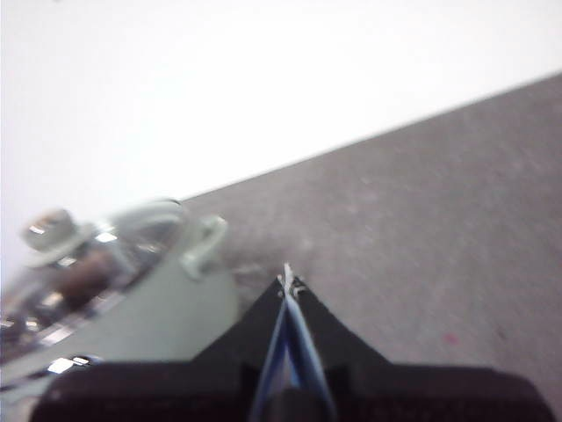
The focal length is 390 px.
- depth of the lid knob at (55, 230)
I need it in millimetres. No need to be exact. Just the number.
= 369
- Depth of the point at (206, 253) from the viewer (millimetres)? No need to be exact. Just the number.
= 358
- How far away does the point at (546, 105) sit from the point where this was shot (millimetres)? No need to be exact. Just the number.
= 611
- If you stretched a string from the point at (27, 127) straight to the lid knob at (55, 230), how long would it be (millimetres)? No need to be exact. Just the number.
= 680
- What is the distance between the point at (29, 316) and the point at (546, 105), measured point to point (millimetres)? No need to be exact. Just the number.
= 749
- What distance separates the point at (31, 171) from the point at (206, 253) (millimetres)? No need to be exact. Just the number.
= 830
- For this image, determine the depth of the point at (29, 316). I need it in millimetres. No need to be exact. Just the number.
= 417
